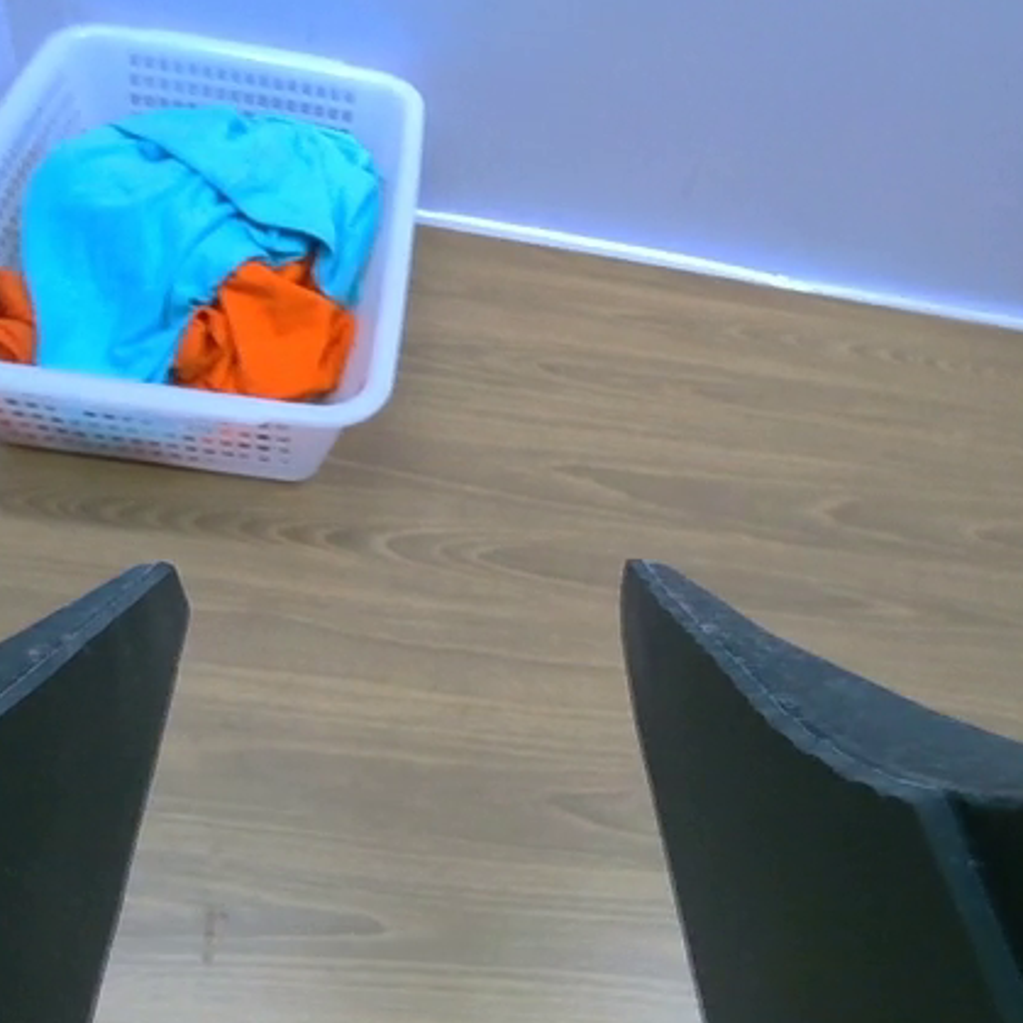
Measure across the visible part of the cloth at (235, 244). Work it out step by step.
True size ≈ 21.4 cm
Opposite edges: (23, 244), (372, 244)
Size in pixels = 372 - 23 = 349 px
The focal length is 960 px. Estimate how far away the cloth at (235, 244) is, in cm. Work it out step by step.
Depth = focal length * true size / size in pixels = 960 * 21.4 / 349 = 58.9 cm
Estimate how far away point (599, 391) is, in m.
0.673
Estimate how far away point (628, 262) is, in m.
0.770
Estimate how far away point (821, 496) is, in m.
0.645
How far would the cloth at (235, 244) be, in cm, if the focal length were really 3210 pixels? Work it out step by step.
Depth = focal length * true size / size in pixels = 3210 * 21.4 / 349 = 196.8 cm
